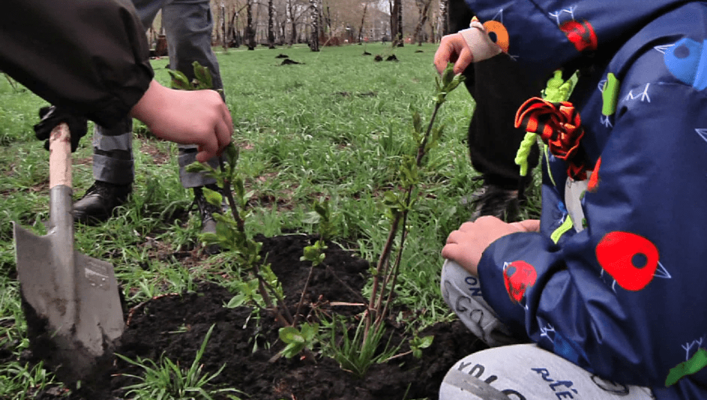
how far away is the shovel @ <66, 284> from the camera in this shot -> roughly 142 cm
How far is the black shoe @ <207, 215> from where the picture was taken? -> roughly 203 cm
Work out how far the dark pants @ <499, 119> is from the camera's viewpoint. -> roughly 199 cm
